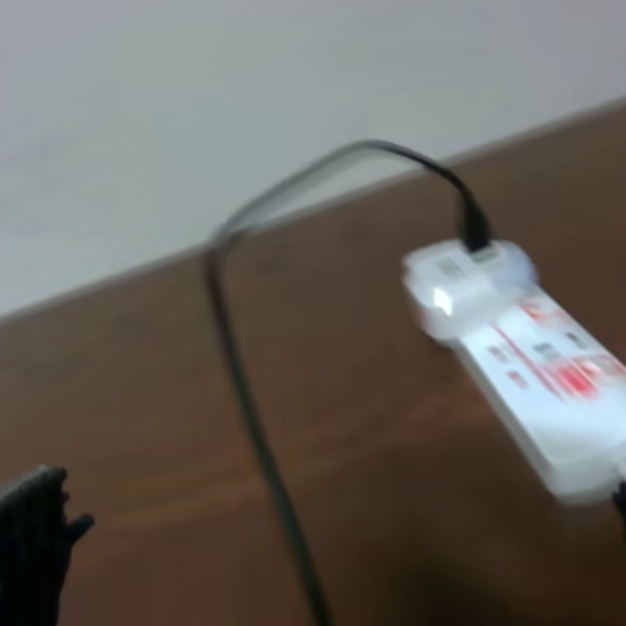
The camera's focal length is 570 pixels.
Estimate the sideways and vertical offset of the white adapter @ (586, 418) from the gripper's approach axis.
Right 11.5 centimetres / down 8.0 centimetres
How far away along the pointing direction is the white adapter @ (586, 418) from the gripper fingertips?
14.1 centimetres
